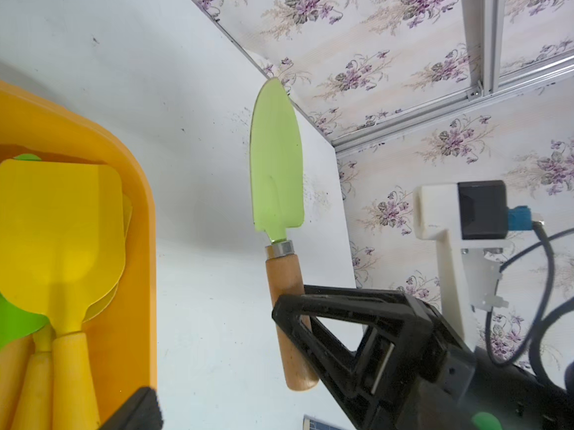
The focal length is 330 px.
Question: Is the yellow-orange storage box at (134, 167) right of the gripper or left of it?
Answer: left

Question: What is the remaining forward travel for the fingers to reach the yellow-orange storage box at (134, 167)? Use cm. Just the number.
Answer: 15.8

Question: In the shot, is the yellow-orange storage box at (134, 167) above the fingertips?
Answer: yes

